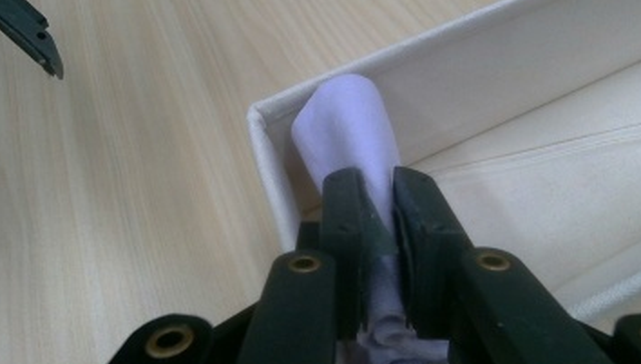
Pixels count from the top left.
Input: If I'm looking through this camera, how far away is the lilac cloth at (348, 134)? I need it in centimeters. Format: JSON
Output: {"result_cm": 10.6}
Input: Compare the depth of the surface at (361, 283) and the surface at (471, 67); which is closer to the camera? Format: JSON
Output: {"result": "surface at (361, 283)"}
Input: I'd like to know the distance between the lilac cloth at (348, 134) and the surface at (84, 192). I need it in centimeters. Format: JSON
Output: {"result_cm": 21.1}
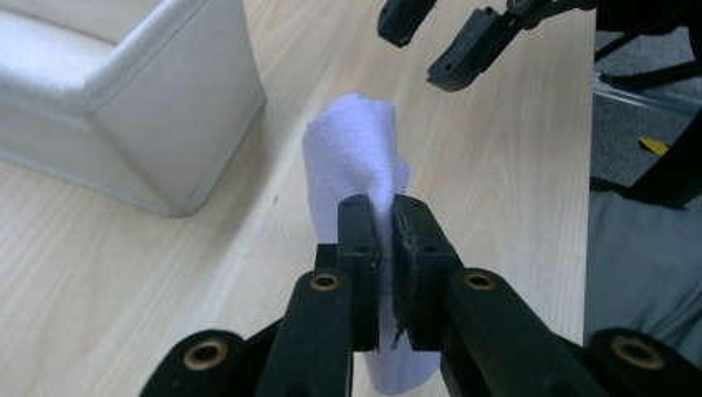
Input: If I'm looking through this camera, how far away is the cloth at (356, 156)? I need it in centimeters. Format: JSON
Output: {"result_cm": 9.3}
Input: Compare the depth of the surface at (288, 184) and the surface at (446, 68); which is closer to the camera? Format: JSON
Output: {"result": "surface at (446, 68)"}
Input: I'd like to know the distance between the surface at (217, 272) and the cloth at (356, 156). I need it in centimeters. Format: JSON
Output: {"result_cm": 13.6}
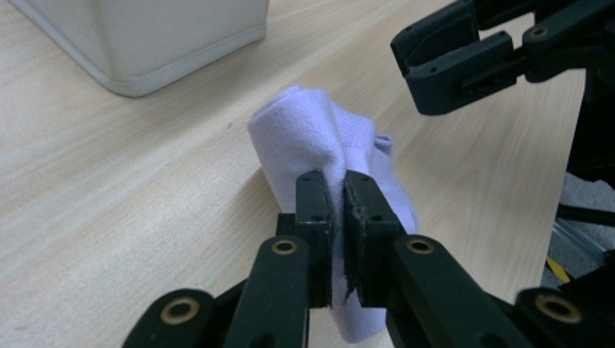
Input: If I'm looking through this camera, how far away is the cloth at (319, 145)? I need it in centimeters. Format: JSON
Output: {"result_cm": 9.0}
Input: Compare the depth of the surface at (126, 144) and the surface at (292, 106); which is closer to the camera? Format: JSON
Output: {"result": "surface at (292, 106)"}
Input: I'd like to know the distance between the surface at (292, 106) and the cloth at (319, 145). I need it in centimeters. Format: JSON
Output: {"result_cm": 1.3}
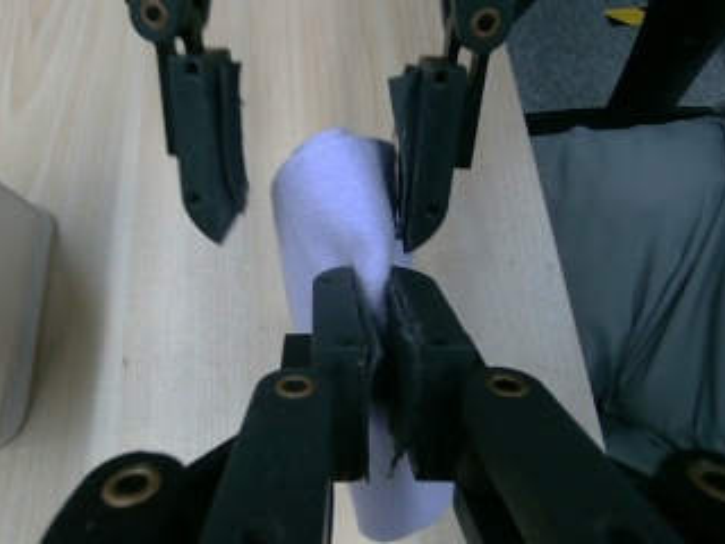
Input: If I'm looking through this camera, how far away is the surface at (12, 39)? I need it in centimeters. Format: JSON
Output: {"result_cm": 25.2}
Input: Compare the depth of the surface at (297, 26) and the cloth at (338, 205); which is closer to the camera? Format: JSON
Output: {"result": "cloth at (338, 205)"}
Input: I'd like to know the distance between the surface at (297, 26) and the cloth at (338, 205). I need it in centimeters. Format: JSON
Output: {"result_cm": 21.1}
